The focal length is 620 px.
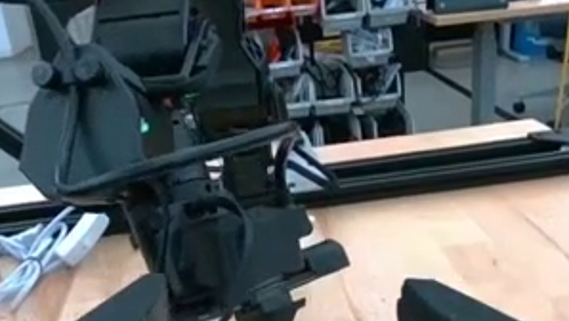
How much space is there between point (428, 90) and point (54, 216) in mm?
3477

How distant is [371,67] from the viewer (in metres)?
2.354

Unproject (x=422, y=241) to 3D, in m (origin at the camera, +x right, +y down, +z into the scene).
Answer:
(0.121, 0.073, 0.562)

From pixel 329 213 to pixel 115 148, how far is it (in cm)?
38.1

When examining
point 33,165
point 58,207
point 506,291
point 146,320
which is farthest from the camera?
point 58,207

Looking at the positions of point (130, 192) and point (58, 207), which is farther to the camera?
point (58, 207)

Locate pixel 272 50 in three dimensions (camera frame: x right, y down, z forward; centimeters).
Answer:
(-5.5, -40.6, 232.9)

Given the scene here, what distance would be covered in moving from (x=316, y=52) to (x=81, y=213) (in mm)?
1824

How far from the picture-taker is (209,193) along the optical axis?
0.301 meters

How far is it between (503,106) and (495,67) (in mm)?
900

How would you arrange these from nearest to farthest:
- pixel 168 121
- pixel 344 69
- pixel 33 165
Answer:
pixel 33 165, pixel 168 121, pixel 344 69

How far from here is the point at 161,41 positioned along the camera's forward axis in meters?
0.322

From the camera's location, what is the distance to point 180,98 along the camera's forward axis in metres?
0.324

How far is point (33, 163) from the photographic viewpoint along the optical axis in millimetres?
283

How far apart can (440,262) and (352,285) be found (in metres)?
0.079

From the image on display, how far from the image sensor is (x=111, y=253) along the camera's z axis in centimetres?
58.9

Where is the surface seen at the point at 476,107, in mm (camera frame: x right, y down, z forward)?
(818, -223, 2782)

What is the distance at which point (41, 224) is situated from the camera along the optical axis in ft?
2.018

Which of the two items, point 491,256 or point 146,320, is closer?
point 146,320

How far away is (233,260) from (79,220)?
0.343 metres

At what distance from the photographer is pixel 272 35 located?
231.4cm

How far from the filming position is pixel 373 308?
0.472 meters

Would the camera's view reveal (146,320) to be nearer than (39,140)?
Yes
